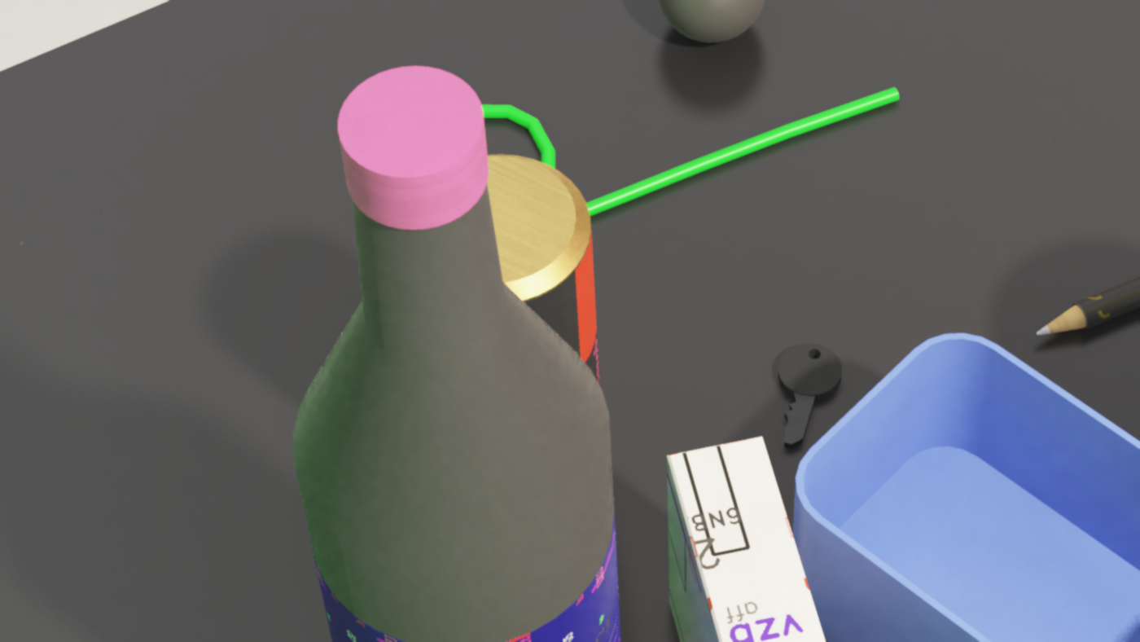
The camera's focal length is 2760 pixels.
Which is closer to where the photo was taken from, the surface at (1116, 460) or the bottle @ (449, 407)? Tell me briefly. -> The bottle @ (449, 407) is closest.
Which is closer to where the photo was taken from, the surface at (823, 481) or the surface at (488, 5)? Tell me briefly. -> The surface at (823, 481) is closest.
Which is closer to where the photo was taken from, the surface at (284, 358) or the surface at (382, 632)? Tell me briefly. -> The surface at (382, 632) is closest.
Which is closer to where the photo was taken from, the surface at (992, 367) or the surface at (1000, 114)? Tell me briefly. -> The surface at (992, 367) is closest.
